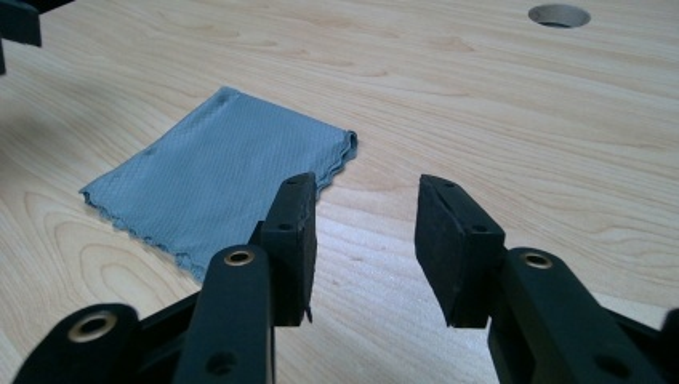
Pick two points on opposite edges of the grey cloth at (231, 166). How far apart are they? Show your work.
Physical span ≈ 12.7 cm
Edge pixels: (137, 237), (300, 115)
Span in the image = sqrt((300 - 137)^2 + (237 - 115)^2) = 204 px
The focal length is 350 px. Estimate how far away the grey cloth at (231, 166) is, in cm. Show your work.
Distance = focal length * physical span / span in the image = 350 * 12.7 / 204 = 21.8 cm
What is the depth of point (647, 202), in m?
0.175
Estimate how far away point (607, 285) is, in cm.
15.0
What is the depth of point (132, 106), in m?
0.280
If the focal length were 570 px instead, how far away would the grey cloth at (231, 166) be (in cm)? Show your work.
Distance = focal length * physical span / span in the image = 570 * 12.7 / 204 = 35.5 cm
